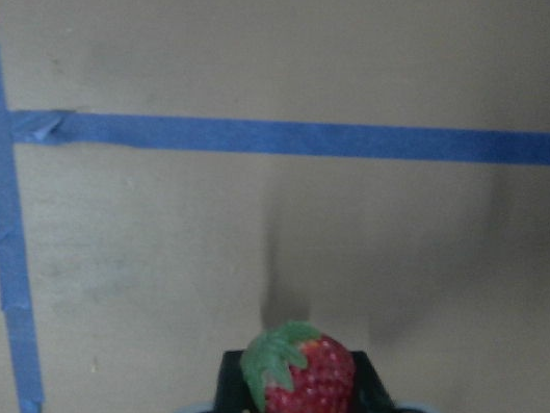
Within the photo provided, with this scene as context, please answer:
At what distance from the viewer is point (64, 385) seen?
6.82 inches

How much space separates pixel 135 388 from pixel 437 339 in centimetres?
10.9

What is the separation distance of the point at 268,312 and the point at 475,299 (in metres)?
0.070

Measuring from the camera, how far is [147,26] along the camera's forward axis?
0.136m

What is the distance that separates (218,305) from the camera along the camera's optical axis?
164mm

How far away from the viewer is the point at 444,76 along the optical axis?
14.2 centimetres

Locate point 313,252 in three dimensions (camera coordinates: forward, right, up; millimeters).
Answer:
(159, 13, -15)

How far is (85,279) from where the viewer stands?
16.0 cm

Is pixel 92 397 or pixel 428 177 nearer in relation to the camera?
pixel 428 177

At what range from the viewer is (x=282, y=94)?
14.2cm

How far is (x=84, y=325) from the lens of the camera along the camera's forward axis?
0.543 ft

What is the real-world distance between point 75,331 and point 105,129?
2.86 inches

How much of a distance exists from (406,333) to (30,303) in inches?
5.11

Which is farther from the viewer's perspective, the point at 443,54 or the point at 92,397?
the point at 92,397

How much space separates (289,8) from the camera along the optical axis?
13.5 centimetres

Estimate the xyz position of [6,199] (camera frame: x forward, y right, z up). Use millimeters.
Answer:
(151, -85, 2)

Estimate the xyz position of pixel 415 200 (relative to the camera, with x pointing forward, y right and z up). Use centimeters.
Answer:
(15.4, 4.4, 0.2)

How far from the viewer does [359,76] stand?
0.464 feet

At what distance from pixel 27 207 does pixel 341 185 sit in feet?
0.329

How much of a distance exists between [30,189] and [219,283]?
67mm
